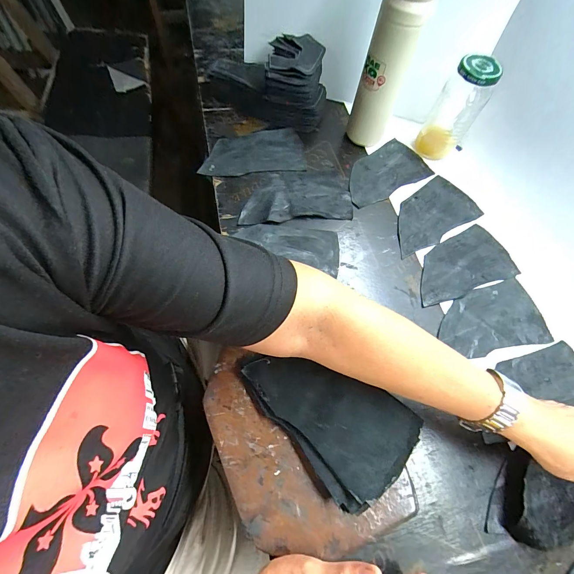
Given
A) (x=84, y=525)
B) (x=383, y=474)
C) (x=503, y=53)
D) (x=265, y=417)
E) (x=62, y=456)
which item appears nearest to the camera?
(x=62, y=456)

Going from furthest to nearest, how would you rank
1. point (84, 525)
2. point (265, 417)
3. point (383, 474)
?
point (265, 417)
point (383, 474)
point (84, 525)

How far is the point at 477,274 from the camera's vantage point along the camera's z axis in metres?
0.427

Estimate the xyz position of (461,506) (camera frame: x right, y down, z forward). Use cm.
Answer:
(18.2, 22.9, 31.4)

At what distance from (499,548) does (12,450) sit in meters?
0.420

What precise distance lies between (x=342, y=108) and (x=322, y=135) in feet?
0.200

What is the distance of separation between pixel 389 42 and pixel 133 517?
545mm

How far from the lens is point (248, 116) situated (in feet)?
1.779

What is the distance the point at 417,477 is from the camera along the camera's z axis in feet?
1.061

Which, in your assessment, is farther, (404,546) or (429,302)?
(429,302)

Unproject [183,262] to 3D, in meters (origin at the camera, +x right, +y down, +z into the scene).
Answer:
(-0.063, -0.015, 0.183)

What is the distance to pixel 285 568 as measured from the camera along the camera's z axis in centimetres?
24.2

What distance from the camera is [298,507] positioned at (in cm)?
28.8

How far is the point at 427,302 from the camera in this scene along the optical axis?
40.4 cm

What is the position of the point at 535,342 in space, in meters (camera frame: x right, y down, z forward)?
(0.323, 0.073, 0.391)

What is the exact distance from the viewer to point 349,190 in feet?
1.527

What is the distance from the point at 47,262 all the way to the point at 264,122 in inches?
19.17

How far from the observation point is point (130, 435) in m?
0.215

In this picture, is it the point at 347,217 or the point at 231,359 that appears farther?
the point at 347,217

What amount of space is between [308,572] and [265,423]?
0.395ft

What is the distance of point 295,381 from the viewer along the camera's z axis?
0.311m

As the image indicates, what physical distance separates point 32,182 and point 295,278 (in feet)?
0.525

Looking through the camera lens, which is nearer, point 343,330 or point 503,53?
point 343,330
